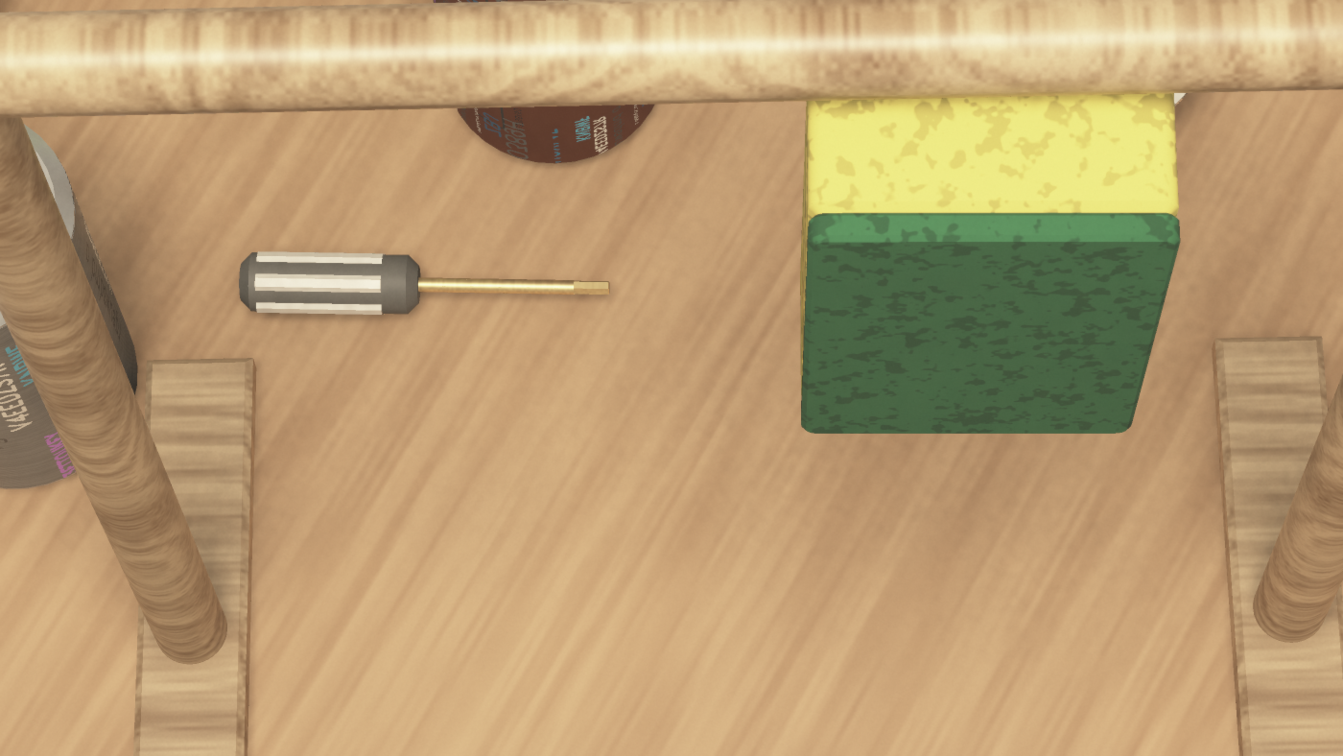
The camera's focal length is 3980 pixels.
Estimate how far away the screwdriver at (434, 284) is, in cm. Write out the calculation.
Real size ≈ 10.4 cm
Opposite edges: (239, 281), (608, 288)
Apparent size = √((608 - 239)² + (288 - 281)²) = 369 px
Distance from the camera = focal length × real size / apparent size = 3980 × 10.4 / 369 = 112.2 cm
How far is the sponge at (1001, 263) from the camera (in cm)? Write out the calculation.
Real size ≈ 7.1 cm
Opposite edges: (801, 263), (1173, 263)
Apparent size = 1173 - 801 = 372 px
Distance from the camera = focal length × real size / apparent size = 3980 × 7.1 / 372 = 76.0 cm
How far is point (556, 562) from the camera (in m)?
1.107
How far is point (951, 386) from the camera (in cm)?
82.2
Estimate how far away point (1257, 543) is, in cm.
109.3
